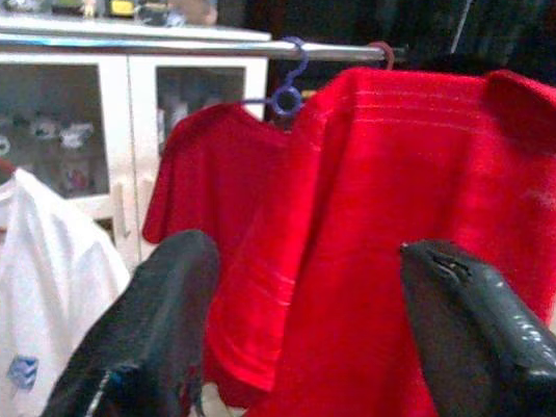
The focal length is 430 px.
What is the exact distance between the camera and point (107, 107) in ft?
2.827

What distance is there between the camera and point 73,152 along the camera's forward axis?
0.913m

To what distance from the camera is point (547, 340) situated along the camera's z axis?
6.3 centimetres

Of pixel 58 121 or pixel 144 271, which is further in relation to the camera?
pixel 58 121

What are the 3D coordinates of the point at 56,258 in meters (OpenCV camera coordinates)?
(-0.215, 0.049, 0.403)

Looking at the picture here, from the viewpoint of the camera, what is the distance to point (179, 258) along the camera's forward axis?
0.266 feet

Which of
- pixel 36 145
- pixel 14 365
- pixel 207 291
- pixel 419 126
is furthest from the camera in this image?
pixel 36 145

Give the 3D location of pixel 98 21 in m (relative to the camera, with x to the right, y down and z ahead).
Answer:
(-0.387, -0.402, 0.906)

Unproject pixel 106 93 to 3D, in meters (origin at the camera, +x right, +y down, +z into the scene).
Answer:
(-0.347, -0.232, 0.849)

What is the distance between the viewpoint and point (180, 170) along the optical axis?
0.672m

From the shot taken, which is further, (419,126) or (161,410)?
(419,126)

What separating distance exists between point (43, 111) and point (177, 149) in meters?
0.385

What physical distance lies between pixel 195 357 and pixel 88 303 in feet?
1.252

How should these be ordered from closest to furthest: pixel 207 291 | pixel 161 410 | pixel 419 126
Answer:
1. pixel 161 410
2. pixel 207 291
3. pixel 419 126

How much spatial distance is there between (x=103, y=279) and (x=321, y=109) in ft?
0.860

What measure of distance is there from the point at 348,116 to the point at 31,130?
76.8 cm

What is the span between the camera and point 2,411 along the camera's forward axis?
1.633ft

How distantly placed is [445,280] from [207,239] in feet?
0.167

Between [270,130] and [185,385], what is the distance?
55.0 centimetres

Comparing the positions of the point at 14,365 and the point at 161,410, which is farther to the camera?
the point at 14,365

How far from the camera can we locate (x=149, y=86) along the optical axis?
34.74 inches

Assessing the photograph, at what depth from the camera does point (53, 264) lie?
40.5cm

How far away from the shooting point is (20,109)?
0.824 meters
